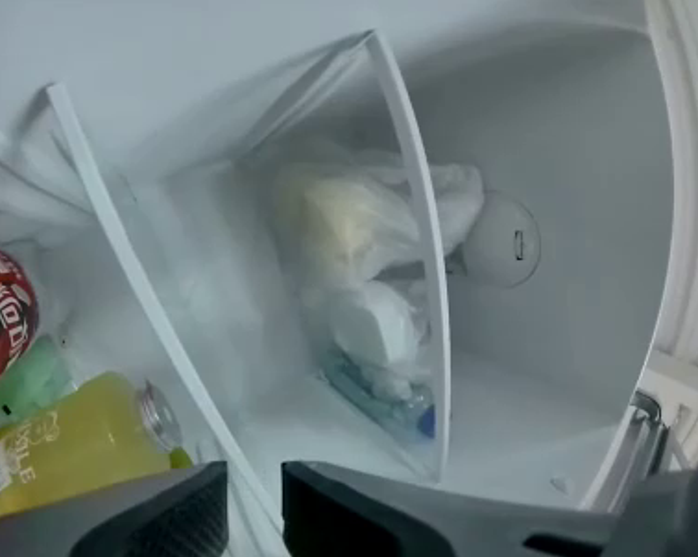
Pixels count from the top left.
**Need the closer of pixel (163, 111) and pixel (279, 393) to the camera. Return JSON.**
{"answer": "pixel (163, 111)"}

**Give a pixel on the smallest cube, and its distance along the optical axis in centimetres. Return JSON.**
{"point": null, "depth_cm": null}

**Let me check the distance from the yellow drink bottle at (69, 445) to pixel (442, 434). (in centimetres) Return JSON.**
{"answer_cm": 30.5}

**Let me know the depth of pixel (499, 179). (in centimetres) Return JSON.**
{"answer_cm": 33.2}

